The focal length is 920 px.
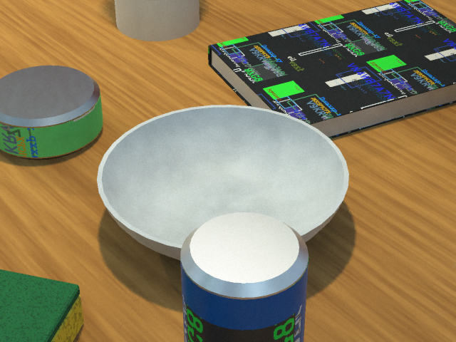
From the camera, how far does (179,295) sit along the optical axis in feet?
1.799

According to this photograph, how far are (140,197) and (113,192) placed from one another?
0.082 ft

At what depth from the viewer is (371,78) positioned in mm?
719

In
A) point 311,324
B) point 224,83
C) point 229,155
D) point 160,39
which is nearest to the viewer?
point 311,324

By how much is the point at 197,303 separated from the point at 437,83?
1.316 ft

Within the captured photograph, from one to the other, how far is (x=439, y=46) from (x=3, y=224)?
385 mm

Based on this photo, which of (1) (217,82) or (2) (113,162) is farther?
(1) (217,82)

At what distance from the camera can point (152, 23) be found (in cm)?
80.2

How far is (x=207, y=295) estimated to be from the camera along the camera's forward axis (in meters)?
0.365

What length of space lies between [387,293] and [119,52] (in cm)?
35.7

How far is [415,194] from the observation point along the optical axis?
2.061 feet

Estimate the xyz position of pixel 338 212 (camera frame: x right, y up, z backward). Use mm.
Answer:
(74, -28, -612)

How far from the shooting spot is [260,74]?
2.379ft

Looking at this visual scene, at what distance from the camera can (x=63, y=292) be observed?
1.667 ft

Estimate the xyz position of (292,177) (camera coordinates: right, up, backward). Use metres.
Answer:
(0.044, -0.004, -0.626)

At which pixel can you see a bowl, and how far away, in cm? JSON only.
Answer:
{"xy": [219, 173], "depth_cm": 64.1}

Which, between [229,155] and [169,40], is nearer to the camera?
[229,155]

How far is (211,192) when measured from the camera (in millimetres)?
625
